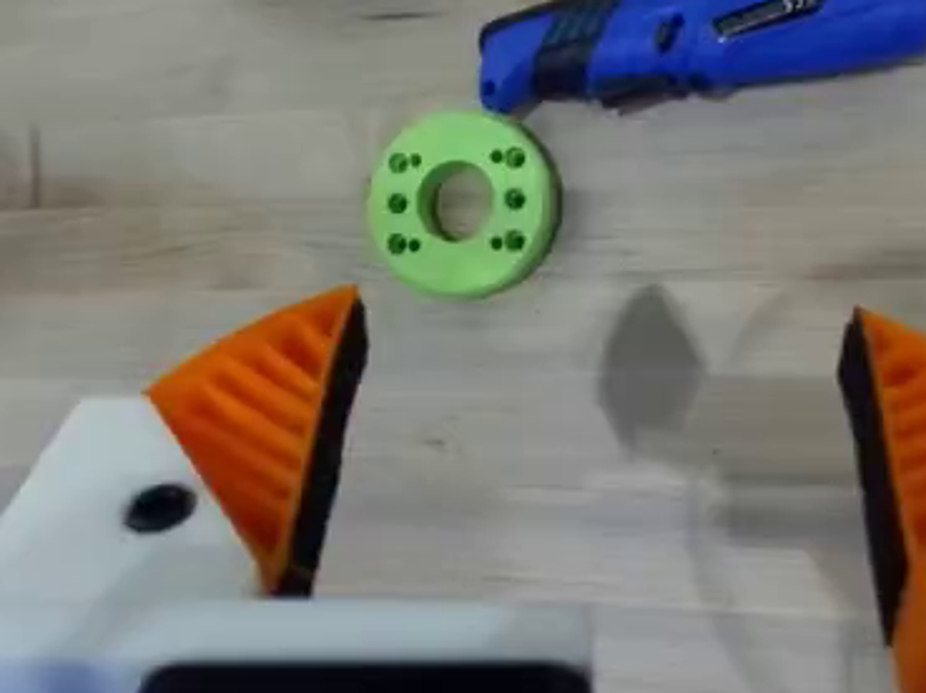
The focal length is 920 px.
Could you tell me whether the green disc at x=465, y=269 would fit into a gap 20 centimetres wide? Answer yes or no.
Yes
